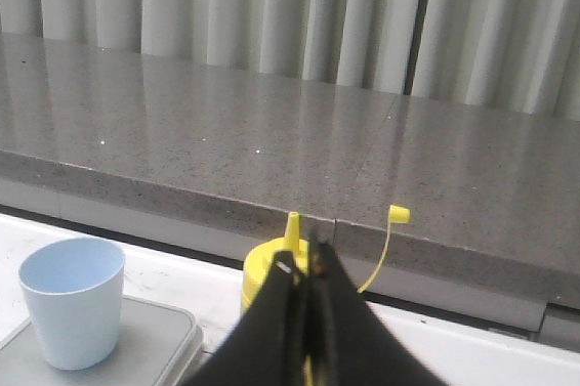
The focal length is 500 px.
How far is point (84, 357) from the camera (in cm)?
39.1
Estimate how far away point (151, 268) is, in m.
0.60
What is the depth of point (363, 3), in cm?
109.7
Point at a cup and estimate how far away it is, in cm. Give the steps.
Pixel: (72, 279)
Opposite edges: (71, 239), (71, 369)
Size in the image = 369 - 239 = 130 px
Actual size ≈ 9.9 cm
Depth = focal length · actual size / size in the image = 500 · 9.9 / 130 = 38.1 cm
